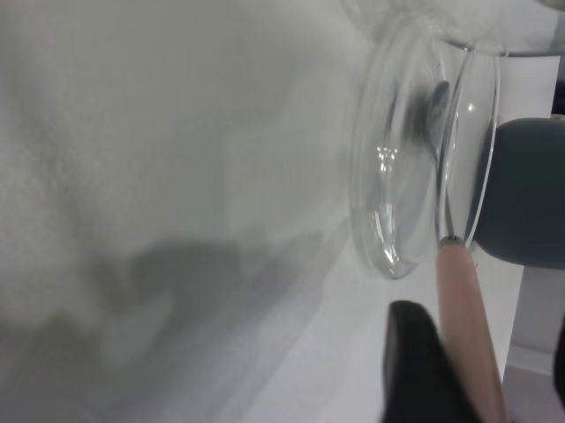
farther of the handle located at (463, 318) and the spot at (119, 302): The handle located at (463, 318).
farther of the spot at (260, 65) and the spot at (337, 212): The spot at (337, 212).
farther of the spot at (355, 211) and the spot at (184, 339): The spot at (355, 211).
farther of the spot at (453, 400) and the spot at (235, 315): The spot at (235, 315).
straight-line distance the spot at (337, 212) to the handle located at (463, 318): 0.057m.
spatial distance the spot at (355, 211) to the spot at (260, 65): 0.069m.
